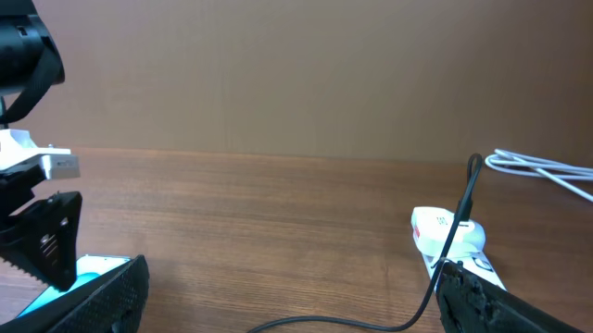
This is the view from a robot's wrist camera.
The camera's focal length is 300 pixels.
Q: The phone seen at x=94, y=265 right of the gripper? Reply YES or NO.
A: NO.
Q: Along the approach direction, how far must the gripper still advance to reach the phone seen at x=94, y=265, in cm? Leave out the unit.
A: 19.1
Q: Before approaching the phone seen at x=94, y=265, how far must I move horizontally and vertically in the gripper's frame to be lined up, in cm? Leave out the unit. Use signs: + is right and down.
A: [-23.1, 17.5]
